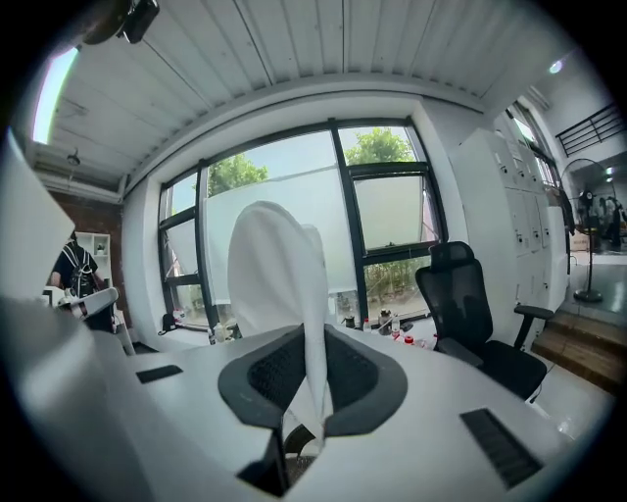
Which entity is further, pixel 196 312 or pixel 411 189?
pixel 196 312

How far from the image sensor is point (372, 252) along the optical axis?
4.224 ft

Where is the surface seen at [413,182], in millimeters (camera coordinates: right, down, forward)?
(1067, -755, 1347)

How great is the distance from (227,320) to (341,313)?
133.3 centimetres

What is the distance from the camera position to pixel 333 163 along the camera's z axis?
1.40 m

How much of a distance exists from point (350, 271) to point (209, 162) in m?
2.22

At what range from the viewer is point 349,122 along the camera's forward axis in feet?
4.38

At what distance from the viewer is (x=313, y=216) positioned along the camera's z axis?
4.653 feet

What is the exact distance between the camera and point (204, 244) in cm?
151.7

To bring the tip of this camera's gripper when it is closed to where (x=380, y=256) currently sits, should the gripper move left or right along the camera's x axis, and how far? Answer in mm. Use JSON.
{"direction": "right", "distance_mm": 598}

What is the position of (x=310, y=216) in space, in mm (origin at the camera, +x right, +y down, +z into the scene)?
(-53, -355, 1423)

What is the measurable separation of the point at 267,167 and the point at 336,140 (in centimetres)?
79.1

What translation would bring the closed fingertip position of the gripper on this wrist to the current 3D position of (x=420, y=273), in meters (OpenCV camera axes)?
(0.680, 0.079, 0.720)

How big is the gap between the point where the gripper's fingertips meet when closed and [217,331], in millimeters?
1647

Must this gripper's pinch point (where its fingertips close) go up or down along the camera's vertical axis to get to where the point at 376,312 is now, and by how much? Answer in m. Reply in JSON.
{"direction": "down", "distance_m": 0.533}

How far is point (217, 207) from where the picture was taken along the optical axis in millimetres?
1544

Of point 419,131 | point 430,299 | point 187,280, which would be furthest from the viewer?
point 187,280

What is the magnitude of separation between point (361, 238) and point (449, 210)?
3.033 ft

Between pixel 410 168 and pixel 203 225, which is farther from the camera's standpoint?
pixel 203 225

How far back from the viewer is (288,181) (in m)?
1.45

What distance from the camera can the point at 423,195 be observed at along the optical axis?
1.36 m

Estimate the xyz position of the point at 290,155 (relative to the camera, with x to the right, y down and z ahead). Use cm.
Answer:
(-27.6, -106.8, 144.8)

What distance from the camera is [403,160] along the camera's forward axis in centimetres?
133.8

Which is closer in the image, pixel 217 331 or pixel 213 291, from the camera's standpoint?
pixel 217 331

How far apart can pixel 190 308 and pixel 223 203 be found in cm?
147.8

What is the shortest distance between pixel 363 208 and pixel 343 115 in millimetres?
1096

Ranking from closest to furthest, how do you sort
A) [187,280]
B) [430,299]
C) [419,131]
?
[430,299] < [419,131] < [187,280]
